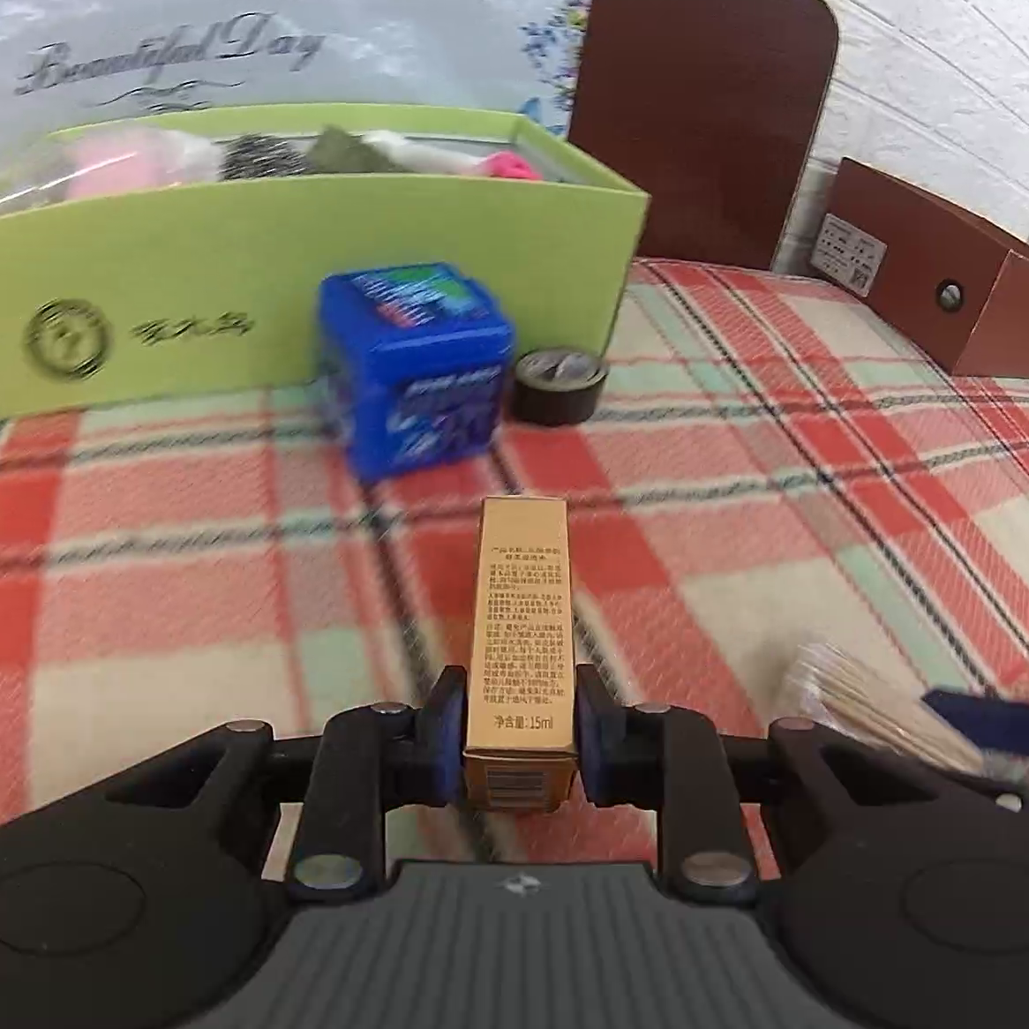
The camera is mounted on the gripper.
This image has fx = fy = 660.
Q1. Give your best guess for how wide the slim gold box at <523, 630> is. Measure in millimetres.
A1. 21 millimetres

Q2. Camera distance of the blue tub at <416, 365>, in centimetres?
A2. 19.6 centimetres

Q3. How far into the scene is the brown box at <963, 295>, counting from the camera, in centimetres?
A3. 37.6 centimetres

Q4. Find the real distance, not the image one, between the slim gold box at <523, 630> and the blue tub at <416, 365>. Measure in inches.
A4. 3.8 inches

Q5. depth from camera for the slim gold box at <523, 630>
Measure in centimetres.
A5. 14.1 centimetres

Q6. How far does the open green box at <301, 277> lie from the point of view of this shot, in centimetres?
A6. 21.8 centimetres

